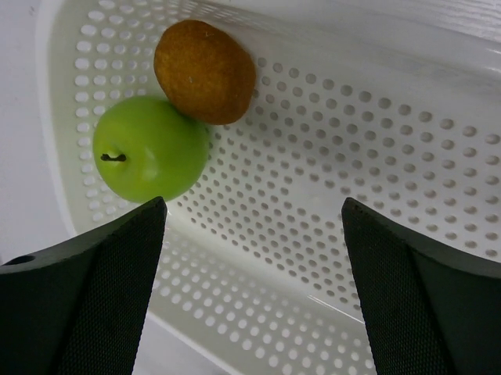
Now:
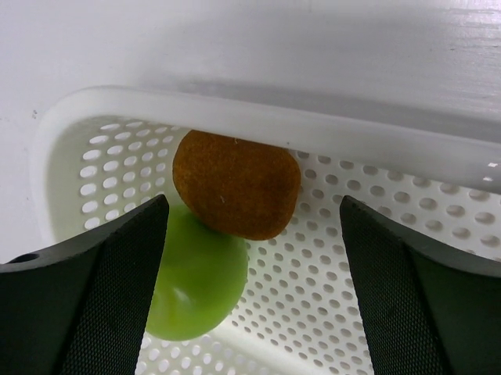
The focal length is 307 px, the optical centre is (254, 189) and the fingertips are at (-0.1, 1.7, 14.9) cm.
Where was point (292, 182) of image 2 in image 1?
[247, 75]
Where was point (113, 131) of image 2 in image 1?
[108, 10]
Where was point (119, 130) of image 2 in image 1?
[113, 10]
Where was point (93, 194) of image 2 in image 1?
[85, 70]
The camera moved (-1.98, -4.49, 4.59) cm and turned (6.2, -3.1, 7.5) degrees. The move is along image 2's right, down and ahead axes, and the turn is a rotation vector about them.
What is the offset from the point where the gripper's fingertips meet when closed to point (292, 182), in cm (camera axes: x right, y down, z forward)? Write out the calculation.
Match in image 1: (247, 75)
Lens distortion: small
Corrected for the turn = (247, 75) rotated by (-6.2, 3.1, -7.5) degrees = (251, 112)
Disparity in y = 112 - 182 = -70 px
Pixels from centre = 112 - 189 = -77 px
Depth = (focal length · move down - pixels from centre · move ahead) / disparity = (307 · (-4.49) - (-77) · 4.59) / (-70) = (-1378.43 - (-353.43)) / (-70) = -1025 / (-70) = 14.6 cm
Right of the camera = (x - centre x) · depth / focal length = (292 - 254) · 14.6 / 307 = 1.8 cm
Down from the camera = (y - centre y) · depth / focal length = (182 - 189) · 14.6 / 307 = -0.3 cm
From the fingertips = (right, down, depth) - fingertips = (1.8, -0.3, 14.6) - (-0.1, 1.7, 14.9) = (1.9, -2.0, -0.3) cm
Between the fingers? maybe
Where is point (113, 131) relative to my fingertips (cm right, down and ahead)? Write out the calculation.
Match in image 1: (108, 10)
Lens distortion: small
Corrected for the turn = (108, 10) rotated by (-6.2, 3.1, -7.5) degrees = (116, 73)
Disparity in y = 73 - 131 = -58 px
Pixels from centre = 73 - 189 = -116 px
Depth = (focal length · move down - pixels from centre · move ahead) / disparity = (307 · (-4.49) - (-116) · 4.59) / (-58) = (-1378.43 - (-532.44)) / (-58) = -845.99 / (-58) = 14.6 cm
Right of the camera = (x - centre x) · depth / focal length = (113 - 254) · 14.6 / 307 = -6.7 cm
Down from the camera = (y - centre y) · depth / focal length = (131 - 189) · 14.6 / 307 = -2.8 cm
From the fingertips = (right, down, depth) - fingertips = (-6.7, -2.8, 14.6) - (-0.1, 1.7, 14.9) = (-6.6, -4.5, -0.3) cm
Between the fingers? no
